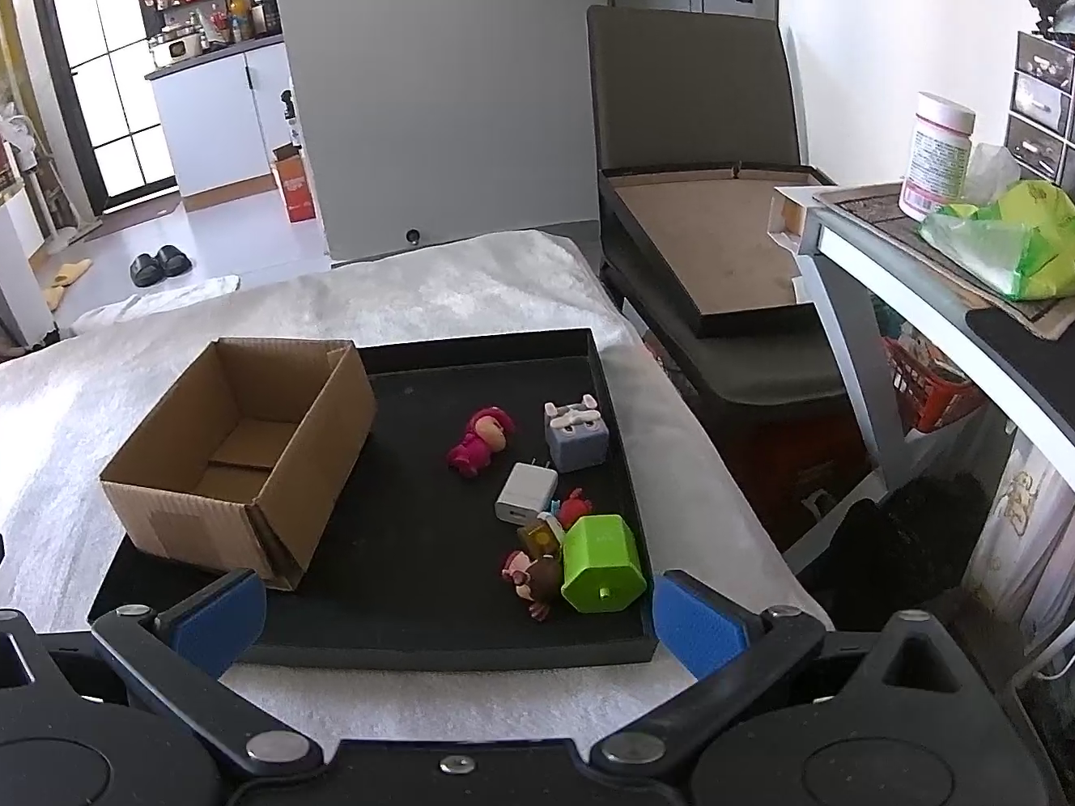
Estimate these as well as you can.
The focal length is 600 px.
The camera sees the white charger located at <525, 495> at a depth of 17.3 inches.
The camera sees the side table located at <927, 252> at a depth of 10.5 inches.
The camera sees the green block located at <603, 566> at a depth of 13.8 inches.
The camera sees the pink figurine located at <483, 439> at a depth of 18.9 inches.
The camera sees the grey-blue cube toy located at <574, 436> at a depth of 17.9 inches.
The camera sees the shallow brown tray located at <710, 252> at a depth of 27.7 inches.
